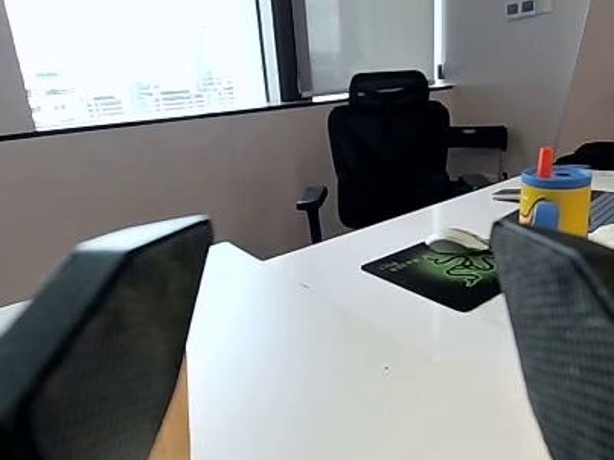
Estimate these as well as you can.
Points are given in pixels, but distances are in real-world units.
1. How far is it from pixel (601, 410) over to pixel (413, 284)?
73.2 centimetres
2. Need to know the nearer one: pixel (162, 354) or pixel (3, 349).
pixel (3, 349)
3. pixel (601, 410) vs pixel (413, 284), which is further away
pixel (413, 284)
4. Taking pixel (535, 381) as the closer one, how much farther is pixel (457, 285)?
67.5 centimetres
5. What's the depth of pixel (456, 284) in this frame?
76.3 centimetres
